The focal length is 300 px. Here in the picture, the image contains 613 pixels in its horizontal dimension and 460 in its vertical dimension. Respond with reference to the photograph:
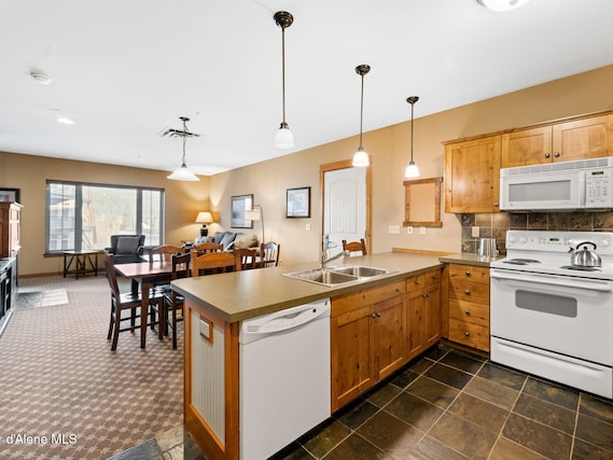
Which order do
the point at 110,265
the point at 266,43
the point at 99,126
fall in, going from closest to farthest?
the point at 266,43 → the point at 110,265 → the point at 99,126

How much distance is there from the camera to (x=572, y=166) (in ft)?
7.70

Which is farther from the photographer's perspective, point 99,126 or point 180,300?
point 99,126

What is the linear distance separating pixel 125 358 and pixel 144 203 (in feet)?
19.1

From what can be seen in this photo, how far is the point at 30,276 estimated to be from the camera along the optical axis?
6.30 metres

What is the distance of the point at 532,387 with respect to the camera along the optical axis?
7.30 ft

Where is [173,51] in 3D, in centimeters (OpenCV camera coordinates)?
(-105, -142, 236)

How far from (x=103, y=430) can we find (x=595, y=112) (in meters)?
4.16

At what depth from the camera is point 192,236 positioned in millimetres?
8466

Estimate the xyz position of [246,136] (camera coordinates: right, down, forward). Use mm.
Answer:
(-949, -1478, 4677)

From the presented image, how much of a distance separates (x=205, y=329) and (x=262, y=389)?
422 millimetres

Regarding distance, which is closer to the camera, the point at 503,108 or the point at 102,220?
the point at 503,108

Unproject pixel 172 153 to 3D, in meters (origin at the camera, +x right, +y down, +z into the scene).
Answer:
(-2.65, -1.52, 5.91)

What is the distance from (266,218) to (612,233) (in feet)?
17.1

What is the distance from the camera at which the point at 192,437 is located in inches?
69.1

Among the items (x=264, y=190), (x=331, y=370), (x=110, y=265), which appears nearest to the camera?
(x=331, y=370)

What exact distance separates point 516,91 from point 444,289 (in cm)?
210

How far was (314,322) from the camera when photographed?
1672mm

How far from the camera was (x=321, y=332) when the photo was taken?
1720 mm

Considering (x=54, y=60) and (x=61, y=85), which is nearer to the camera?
(x=54, y=60)

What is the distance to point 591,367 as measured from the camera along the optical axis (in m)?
2.08

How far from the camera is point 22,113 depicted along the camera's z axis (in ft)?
12.5

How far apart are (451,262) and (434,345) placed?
2.76 ft
